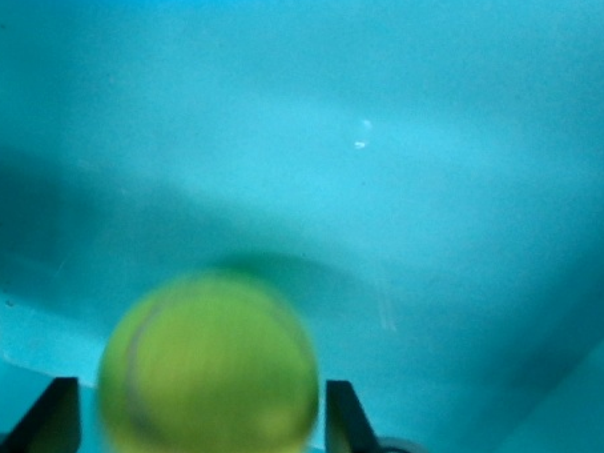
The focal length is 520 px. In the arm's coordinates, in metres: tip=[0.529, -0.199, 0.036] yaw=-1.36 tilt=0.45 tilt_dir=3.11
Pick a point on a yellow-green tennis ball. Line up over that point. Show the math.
Yellow-green tennis ball: pixel (208, 383)
Spot straight below the gripper: (220, 321)
Gap right in the picture ≈ 0.004 m
Gap up in the picture ≈ 0.029 m (measured parallel to the ground, though from here the point appears below the landing spot)
Picture right, in the arm's axes = (cos(yaw), sin(yaw)) = (cos(-1.36), sin(-1.36)) = (0.209, -0.978)
Picture up, in the arm's axes = (-sin(yaw), cos(yaw)) = (0.978, 0.209)
Move = gap right × picture right + gap up × picture up = 0.004 × (0.209, -0.978) + 0.029 × (0.978, 0.209) = (0.029, 0.002) m
Goal = tip + move = (0.529, -0.199) + (0.029, 0.002) = (0.558, -0.197) m
Length of the move = √(0.029² + 0.002²) = 0.029 m
Lined up before moving (within 0.02 m)? 0.029 ≥ 0.02, so no
